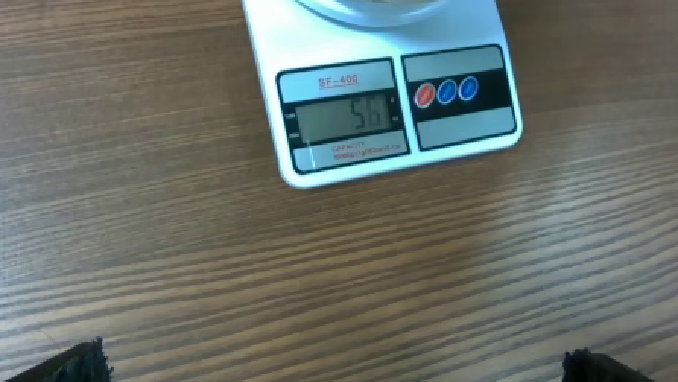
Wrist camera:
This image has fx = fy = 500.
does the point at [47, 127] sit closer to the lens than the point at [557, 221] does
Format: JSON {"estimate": true}
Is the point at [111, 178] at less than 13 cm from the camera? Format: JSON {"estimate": false}
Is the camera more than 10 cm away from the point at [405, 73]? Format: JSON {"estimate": true}
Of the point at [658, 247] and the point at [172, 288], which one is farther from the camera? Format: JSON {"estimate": "point at [658, 247]"}
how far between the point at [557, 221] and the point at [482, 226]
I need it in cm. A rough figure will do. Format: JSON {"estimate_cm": 5}
